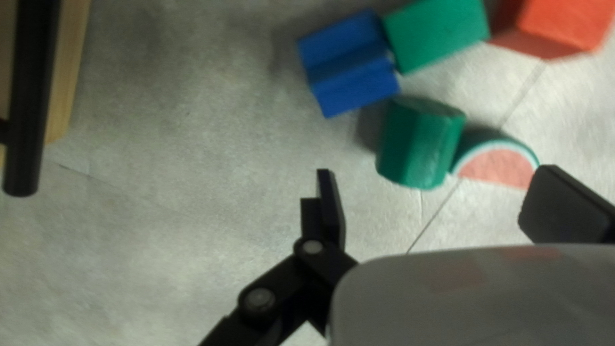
Measured from the camera, the closer of the blue block at [349, 64] and the melon slice at [500, 164] is the blue block.
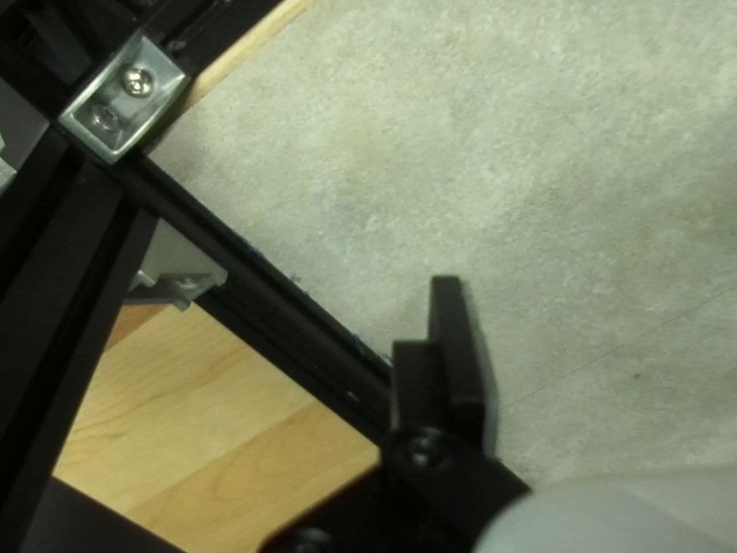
Measured from the camera, the closer of the black frame rail at [287, 312] and the spot at [146, 300] is the spot at [146, 300].
